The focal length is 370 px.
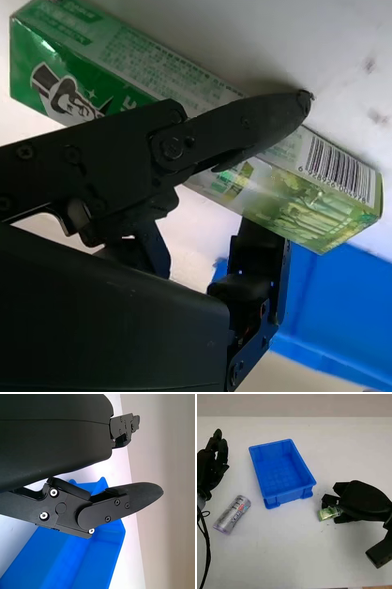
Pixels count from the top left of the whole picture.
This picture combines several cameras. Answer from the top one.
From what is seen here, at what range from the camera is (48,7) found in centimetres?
12.2

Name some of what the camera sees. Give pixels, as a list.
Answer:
- box (178, 85)

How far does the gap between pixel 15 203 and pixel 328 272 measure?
0.627ft

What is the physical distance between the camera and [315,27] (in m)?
0.112

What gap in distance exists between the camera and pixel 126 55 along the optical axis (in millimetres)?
125

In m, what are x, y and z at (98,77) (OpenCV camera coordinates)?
(-0.031, -0.038, 0.120)

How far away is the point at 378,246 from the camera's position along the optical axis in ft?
0.708

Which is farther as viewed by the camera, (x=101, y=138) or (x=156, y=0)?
(x=156, y=0)

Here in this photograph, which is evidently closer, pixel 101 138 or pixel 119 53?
pixel 101 138

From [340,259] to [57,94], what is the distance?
0.181m

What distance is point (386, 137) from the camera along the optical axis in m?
0.139

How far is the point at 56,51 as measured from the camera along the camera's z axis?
0.386 feet

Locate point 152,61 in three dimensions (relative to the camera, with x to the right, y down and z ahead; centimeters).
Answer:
(-1.5, -4.6, 12.8)

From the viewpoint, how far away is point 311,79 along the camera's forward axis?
12.8cm

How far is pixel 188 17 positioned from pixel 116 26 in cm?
2.6

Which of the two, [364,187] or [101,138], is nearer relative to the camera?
[101,138]

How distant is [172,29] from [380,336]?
0.197m

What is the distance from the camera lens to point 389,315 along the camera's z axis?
21.4 cm
